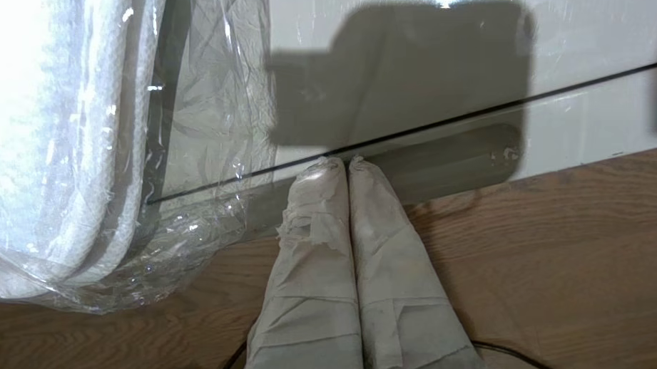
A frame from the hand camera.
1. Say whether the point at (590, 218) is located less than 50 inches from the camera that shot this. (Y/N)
Y.
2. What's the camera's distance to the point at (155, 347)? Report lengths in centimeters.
The point at (155, 347) sits about 91.9 centimeters away.
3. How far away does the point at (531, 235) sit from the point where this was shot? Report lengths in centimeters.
Maybe 73.8 centimeters.
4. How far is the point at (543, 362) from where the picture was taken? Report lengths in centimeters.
About 78.9 centimeters from the camera.
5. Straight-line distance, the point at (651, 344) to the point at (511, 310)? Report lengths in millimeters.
About 220 millimeters.
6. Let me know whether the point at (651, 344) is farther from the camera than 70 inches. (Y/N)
N.
